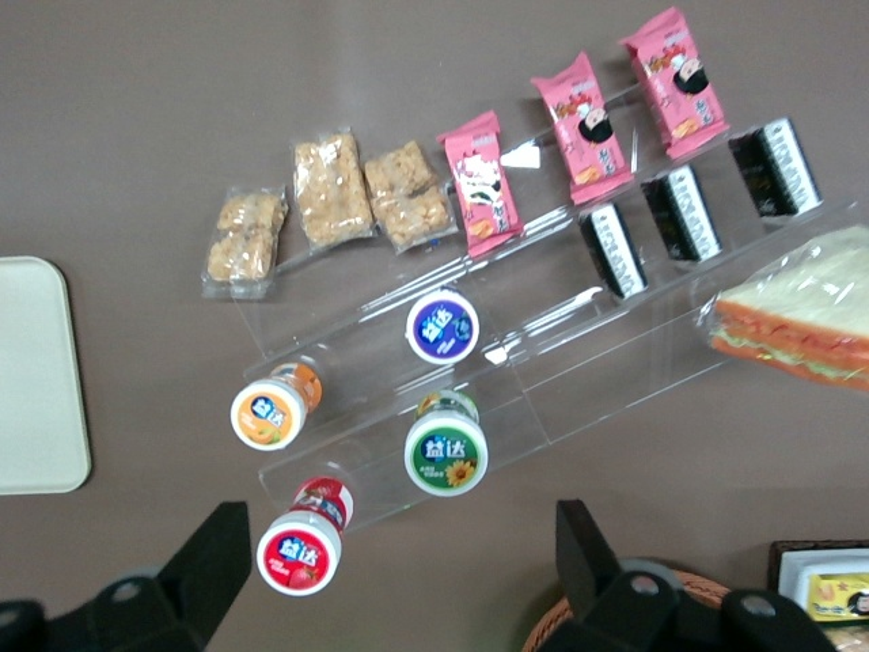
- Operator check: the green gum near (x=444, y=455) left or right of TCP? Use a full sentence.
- To reach the green gum near (x=444, y=455), the hand has to go right.
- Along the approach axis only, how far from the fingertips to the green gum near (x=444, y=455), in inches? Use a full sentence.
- Projected onto the approach axis, the distance from the fingertips to the green gum near (x=444, y=455) comes to 7.1 in.
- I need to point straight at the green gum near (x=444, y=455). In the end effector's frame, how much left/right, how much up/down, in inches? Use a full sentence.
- It's 0.4 in right and 2.1 in down in the gripper's frame.
